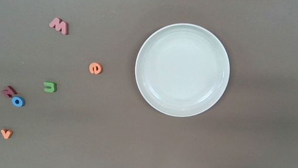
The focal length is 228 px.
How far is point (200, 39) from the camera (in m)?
0.47
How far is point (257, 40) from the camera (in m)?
0.47
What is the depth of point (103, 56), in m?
0.50
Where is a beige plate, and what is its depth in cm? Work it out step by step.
Position in the image: (181, 69)
Edge pixels: (135, 70), (230, 70)
Size in the image = 230 - 135 = 95 px
True size ≈ 19.9 cm
Distance from the camera = focal length × true size / size in the image = 228 × 19.9 / 95 = 47.8 cm
